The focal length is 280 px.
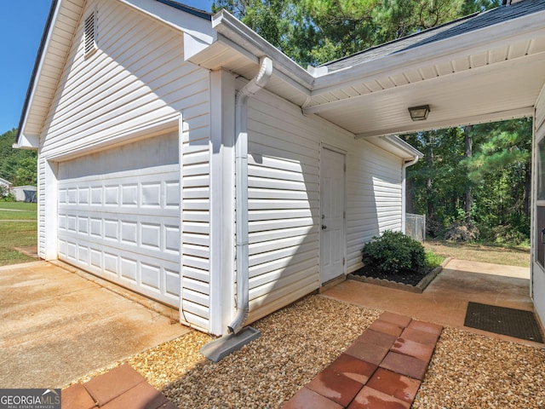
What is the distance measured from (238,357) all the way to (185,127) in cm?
233

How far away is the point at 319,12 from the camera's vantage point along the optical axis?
10273 mm

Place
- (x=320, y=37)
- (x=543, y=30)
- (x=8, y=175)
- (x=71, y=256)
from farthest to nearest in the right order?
(x=8, y=175)
(x=320, y=37)
(x=71, y=256)
(x=543, y=30)

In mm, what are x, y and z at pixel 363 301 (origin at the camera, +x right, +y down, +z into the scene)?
(1249, 1331, 3857)

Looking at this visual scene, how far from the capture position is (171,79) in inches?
126

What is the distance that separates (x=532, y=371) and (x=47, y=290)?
5741mm

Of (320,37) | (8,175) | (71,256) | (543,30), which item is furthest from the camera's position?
(8,175)

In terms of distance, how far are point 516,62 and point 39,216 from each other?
8612mm

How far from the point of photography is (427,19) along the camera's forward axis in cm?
931

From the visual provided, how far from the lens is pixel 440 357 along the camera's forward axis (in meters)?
2.44

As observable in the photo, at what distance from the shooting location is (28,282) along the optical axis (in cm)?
451

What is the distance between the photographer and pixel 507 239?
997 cm

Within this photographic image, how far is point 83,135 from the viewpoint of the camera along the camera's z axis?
4.84m

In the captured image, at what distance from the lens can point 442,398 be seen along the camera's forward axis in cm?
191

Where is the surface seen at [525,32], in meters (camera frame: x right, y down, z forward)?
(1.88, -1.28, 2.08)

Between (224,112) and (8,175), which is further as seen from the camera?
(8,175)

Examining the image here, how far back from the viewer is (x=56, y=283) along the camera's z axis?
4.50 m

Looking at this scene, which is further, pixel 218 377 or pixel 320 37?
pixel 320 37

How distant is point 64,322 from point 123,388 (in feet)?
5.42

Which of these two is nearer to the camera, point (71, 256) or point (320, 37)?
point (71, 256)

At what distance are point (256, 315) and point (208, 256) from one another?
88 centimetres

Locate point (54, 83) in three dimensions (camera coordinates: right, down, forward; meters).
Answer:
(-4.44, -2.47, 5.70)

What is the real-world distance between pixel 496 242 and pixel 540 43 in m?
10.1
